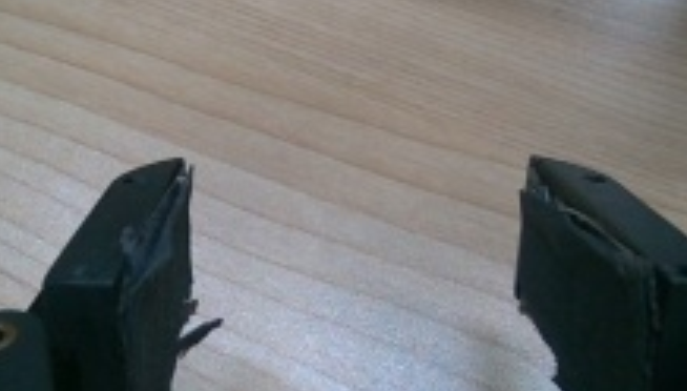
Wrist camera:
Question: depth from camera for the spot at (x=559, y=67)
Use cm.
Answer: 16.5 centimetres

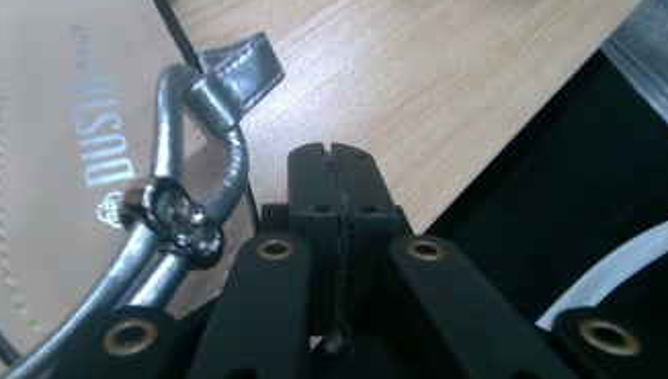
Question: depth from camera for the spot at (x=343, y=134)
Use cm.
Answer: 16.1 centimetres

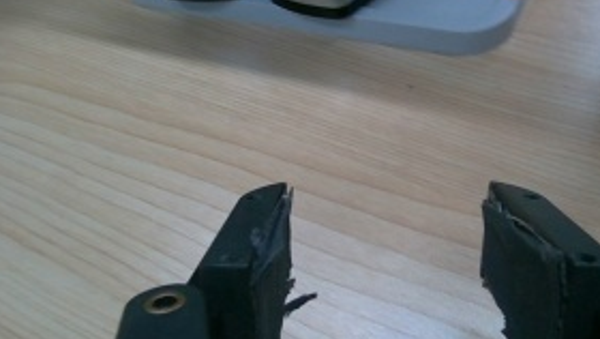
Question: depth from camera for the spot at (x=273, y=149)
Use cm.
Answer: 19.7 centimetres

